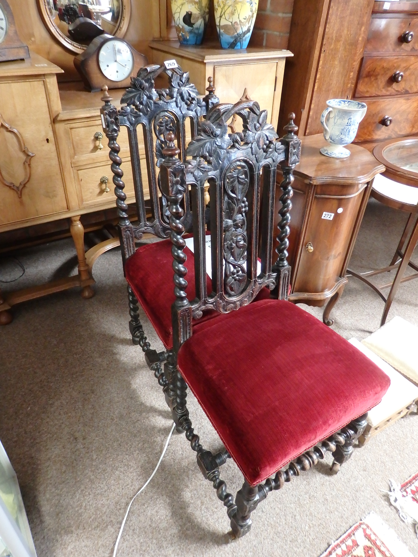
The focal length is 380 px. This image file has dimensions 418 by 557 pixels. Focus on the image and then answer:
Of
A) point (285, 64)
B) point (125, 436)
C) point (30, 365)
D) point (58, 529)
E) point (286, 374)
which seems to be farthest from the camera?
point (285, 64)

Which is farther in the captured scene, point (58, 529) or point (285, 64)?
point (285, 64)

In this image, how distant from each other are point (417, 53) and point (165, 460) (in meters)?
2.28

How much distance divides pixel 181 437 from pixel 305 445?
615 millimetres

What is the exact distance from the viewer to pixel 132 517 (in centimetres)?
116

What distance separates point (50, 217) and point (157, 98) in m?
0.78

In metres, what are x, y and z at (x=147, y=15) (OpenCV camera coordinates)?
(-0.30, -1.31, 1.90)

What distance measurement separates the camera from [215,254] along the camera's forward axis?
3.38 feet

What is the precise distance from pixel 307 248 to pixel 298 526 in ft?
3.07

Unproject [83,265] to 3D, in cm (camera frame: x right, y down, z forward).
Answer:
(-63, -7, 191)

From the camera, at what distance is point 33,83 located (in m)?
1.42

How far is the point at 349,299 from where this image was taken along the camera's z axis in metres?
2.03

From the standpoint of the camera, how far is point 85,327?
71.2 inches

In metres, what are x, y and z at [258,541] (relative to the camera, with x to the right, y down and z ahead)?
(0.14, 0.76, 1.11)

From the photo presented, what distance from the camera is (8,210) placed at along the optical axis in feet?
5.25

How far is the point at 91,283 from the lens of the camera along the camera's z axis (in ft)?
6.40

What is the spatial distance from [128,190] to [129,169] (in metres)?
0.10

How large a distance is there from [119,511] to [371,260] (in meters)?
1.92

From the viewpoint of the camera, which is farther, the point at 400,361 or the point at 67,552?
the point at 400,361

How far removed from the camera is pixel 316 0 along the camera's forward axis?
1.63m

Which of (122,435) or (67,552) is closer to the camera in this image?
(67,552)

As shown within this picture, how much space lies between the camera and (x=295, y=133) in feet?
6.26

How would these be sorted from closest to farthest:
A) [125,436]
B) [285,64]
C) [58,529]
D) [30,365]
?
[58,529] < [125,436] < [30,365] < [285,64]
